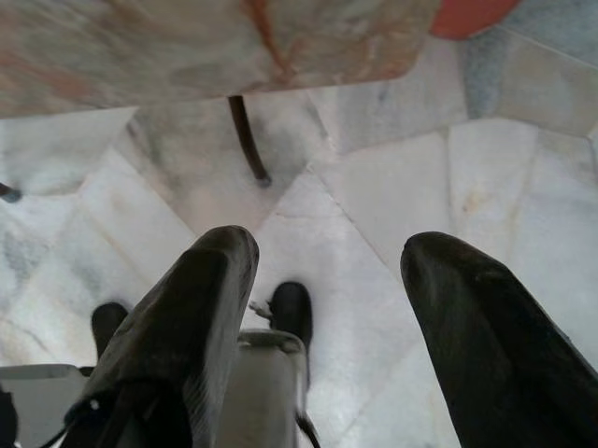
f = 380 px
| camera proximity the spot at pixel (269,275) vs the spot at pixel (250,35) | the spot at pixel (250,35) |
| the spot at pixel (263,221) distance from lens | 65 centimeters |
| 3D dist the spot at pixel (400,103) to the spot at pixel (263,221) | 31 centimeters |
